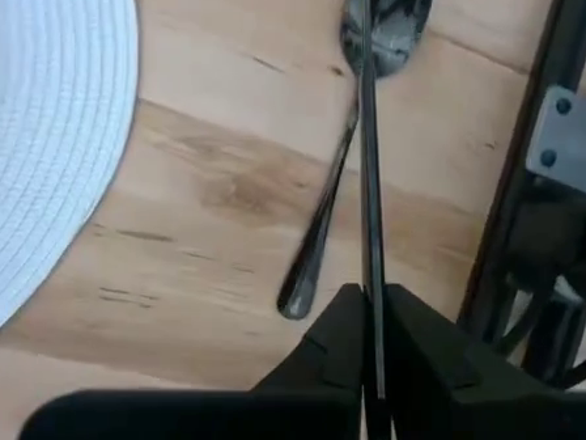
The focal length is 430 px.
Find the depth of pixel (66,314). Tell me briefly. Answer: The distance between the lens and pixel (66,314) is 8.5 in.
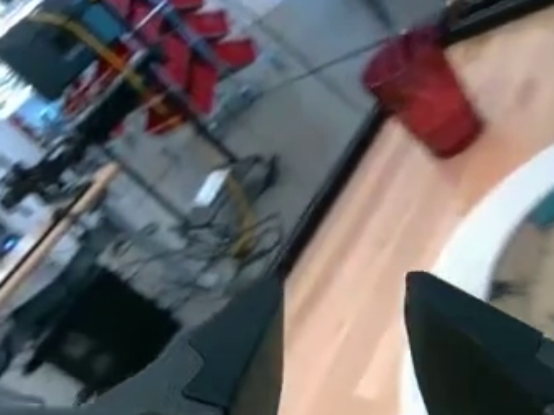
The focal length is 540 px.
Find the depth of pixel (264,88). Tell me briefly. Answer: The distance between the lens and pixel (264,88) is 169.8 in.
